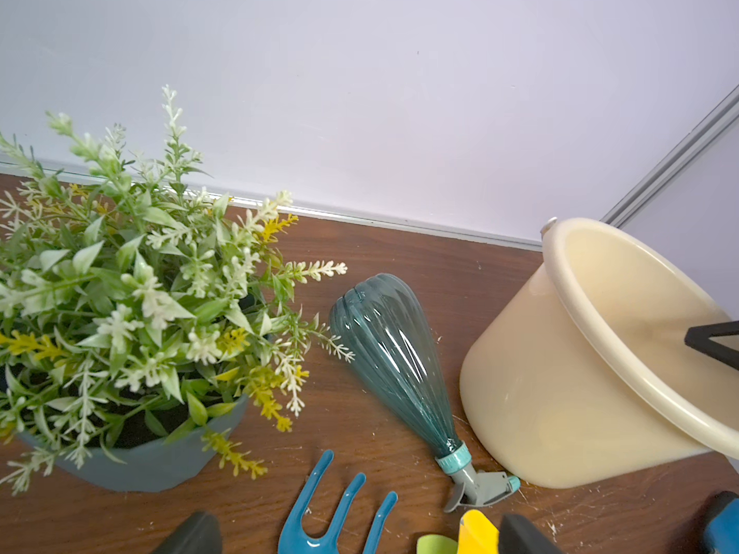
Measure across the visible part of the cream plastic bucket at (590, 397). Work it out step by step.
Physical size ≈ 21.9 cm
Edges: (580, 484), (703, 291)
Apparent size = √((703 - 580)² + (484 - 291)²) = 229 px
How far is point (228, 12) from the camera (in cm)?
33.3
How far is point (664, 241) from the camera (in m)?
0.66
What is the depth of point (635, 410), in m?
0.23
